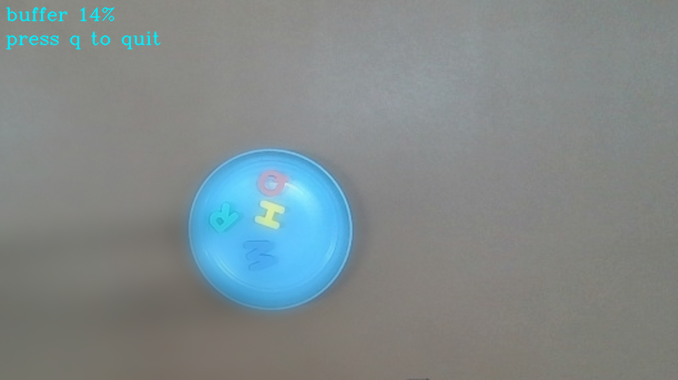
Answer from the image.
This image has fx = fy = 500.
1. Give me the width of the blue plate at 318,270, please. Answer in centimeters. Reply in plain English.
To fit around the blue plate at 318,270, the fingers should spread 19.9cm.
